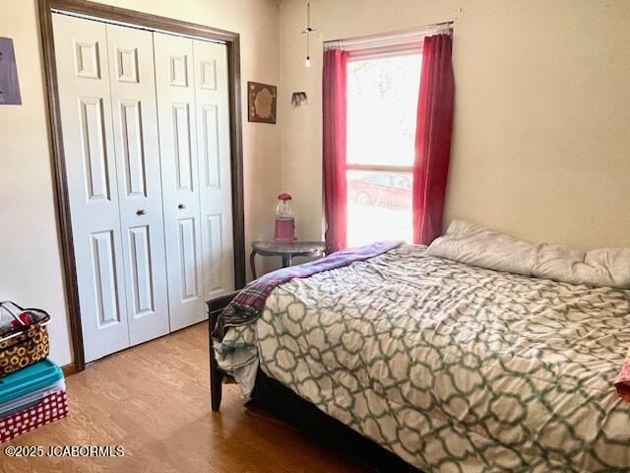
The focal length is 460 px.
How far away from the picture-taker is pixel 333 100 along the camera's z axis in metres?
3.38

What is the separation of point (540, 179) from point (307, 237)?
184 cm

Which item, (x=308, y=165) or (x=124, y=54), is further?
(x=308, y=165)

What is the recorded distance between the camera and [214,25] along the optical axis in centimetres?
324

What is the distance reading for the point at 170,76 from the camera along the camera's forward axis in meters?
3.06

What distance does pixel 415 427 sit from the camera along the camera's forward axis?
1.65 meters

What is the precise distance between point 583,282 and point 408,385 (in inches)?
49.0

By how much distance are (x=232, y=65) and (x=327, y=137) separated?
2.87 feet

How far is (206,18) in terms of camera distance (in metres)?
3.19

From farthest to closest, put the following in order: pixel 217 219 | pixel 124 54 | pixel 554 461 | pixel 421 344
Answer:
pixel 217 219
pixel 124 54
pixel 421 344
pixel 554 461

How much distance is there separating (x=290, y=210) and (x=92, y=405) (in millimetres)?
2027

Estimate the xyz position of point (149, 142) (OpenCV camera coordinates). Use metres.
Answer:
(-1.07, -0.61, 2.99)

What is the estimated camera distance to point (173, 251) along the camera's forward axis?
324cm

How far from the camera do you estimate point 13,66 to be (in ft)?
7.59

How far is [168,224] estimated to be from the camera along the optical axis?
125 inches

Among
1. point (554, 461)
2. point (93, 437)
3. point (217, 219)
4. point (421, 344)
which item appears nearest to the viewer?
point (554, 461)

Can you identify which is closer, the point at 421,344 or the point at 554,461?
the point at 554,461

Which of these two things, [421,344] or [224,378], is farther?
[224,378]

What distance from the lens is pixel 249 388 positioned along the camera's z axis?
2229 millimetres

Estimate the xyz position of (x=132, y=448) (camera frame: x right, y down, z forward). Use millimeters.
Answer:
(-828, 962, 2094)

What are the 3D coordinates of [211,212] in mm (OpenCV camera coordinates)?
(-779, -181, 3461)

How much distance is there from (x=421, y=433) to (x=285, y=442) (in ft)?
2.51

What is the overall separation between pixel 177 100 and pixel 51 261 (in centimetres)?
131
